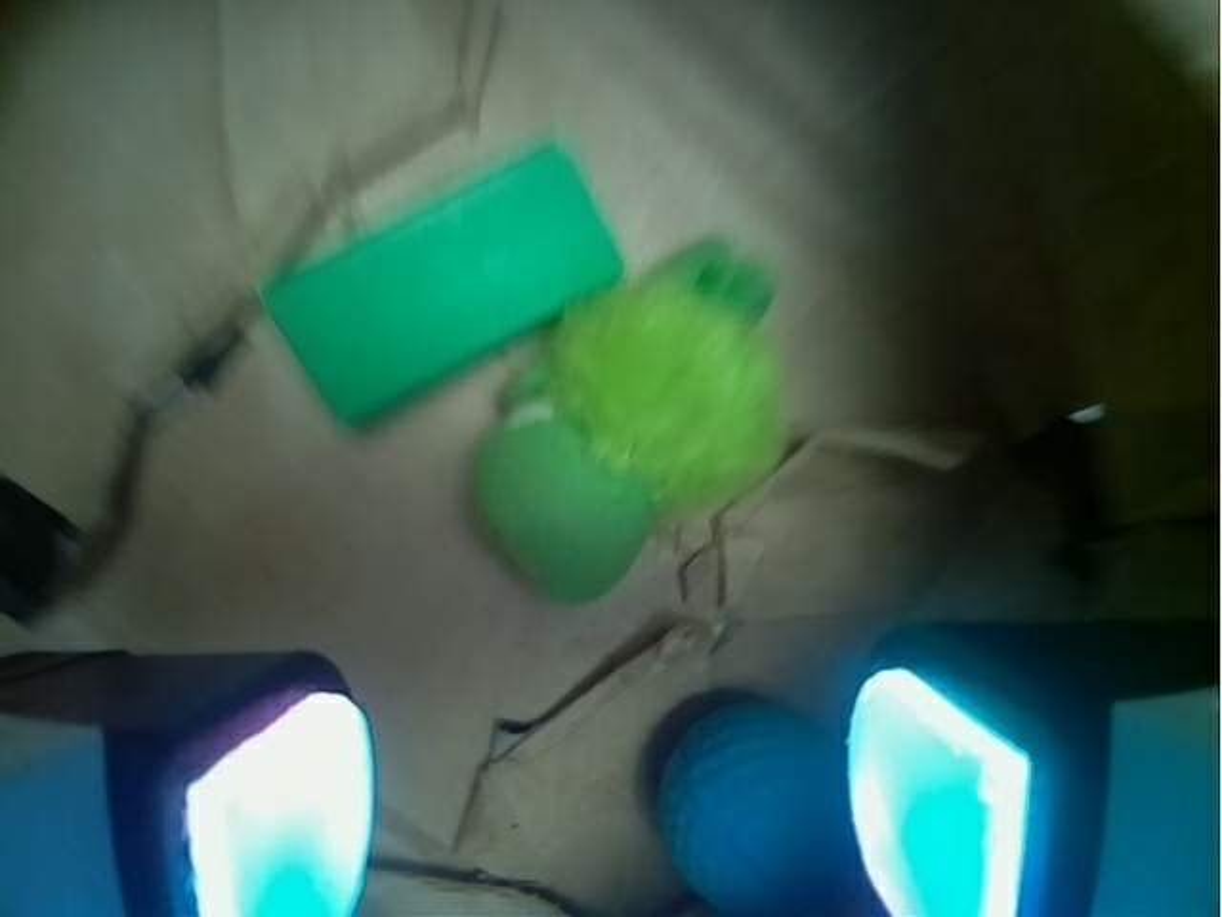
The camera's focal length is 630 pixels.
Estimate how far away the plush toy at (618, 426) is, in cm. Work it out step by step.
True size ≈ 5.8 cm
Edge pixels: (484, 524), (758, 326)
Apparent size = √((758 − 484)² + (524 − 326)²) = 338 px
Distance = focal length × true size ÷ apparent size = 630 × 5.8 ÷ 338 = 10.8 cm
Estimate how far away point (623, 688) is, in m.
0.14
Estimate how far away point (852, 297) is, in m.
0.14
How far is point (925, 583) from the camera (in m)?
0.15
